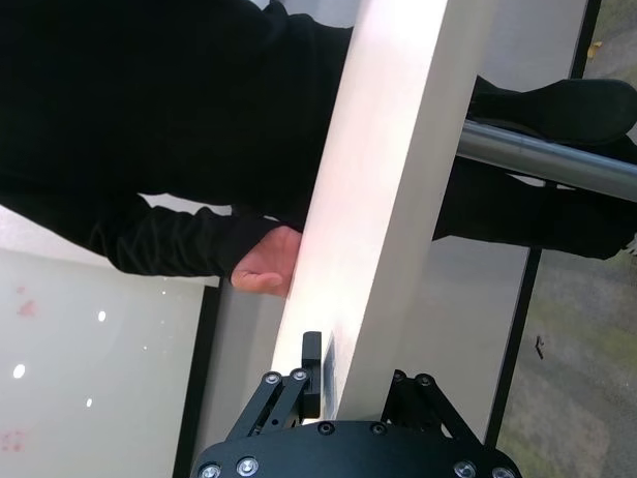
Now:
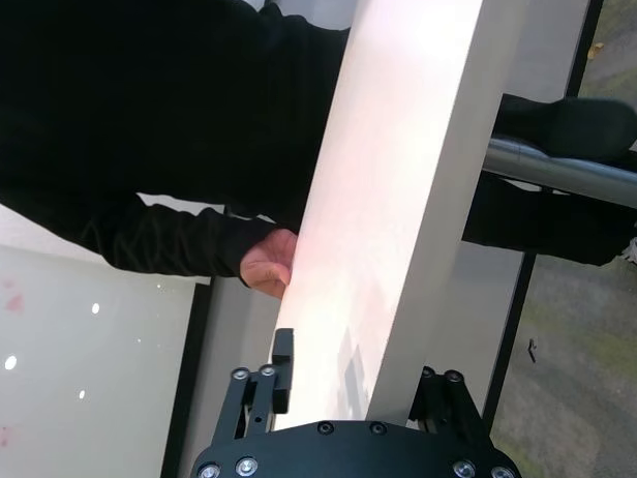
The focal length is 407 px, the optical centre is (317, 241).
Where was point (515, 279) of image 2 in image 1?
[521, 277]
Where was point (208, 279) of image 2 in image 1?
[216, 281]
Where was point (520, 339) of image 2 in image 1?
[527, 336]
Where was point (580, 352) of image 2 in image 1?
[588, 347]
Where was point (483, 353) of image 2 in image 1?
[490, 351]
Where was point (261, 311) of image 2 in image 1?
[267, 314]
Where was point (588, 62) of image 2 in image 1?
[588, 61]
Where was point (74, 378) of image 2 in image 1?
[86, 382]
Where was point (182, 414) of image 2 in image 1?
[193, 416]
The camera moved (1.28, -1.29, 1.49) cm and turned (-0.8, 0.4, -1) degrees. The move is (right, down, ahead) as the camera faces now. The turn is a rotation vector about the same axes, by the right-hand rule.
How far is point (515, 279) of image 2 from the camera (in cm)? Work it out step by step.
Match in image 1: (521, 277)
Lens distortion: small
With the camera's turn undone = (521, 277) rotated by (0.8, -0.4, 1) degrees = (517, 275)
Shift in y = 275 - 279 = -4 px, too small to triangulate
Depth ≈ 139.2 cm
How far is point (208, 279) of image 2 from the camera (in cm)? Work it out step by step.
Match in image 1: (216, 281)
Lens distortion: small
With the camera's turn undone = (216, 281) rotated by (0.8, -0.4, 1) degrees = (212, 274)
Shift in y = 274 - 279 = -5 px, too small to triangulate
Depth ≈ 125.3 cm
